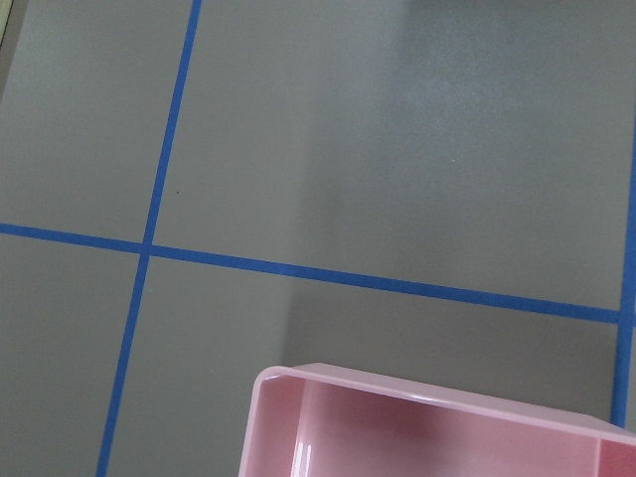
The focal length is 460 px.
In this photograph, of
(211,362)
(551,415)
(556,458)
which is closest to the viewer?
(551,415)

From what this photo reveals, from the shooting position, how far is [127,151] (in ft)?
1.48

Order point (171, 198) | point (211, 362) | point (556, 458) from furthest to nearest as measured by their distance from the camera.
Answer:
point (171, 198)
point (211, 362)
point (556, 458)

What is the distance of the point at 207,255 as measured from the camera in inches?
16.56

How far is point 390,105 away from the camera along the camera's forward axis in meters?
0.40

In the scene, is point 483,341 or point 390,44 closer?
point 483,341

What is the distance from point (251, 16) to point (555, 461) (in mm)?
461

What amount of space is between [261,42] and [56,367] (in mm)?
366

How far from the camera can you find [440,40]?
1.320 ft

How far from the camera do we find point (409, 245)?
1.262ft

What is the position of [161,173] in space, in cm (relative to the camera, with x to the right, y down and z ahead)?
(-15.1, -6.1, 44.1)

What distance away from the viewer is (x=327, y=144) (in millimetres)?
411

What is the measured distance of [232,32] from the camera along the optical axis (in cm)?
44.7

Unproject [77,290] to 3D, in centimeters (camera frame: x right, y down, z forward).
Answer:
(-23.3, 5.2, 44.3)

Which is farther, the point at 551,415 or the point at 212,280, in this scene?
the point at 212,280

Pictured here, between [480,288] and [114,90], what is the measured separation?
0.40 metres

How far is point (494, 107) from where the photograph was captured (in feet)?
1.26

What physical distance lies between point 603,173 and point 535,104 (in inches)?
3.02

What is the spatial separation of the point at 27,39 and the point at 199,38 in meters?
0.20

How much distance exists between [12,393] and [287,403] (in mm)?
291

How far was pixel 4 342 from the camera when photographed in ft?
1.48

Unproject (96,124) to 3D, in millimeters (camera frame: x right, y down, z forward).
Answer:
(-224, -113, 463)

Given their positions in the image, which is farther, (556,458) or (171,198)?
(171,198)
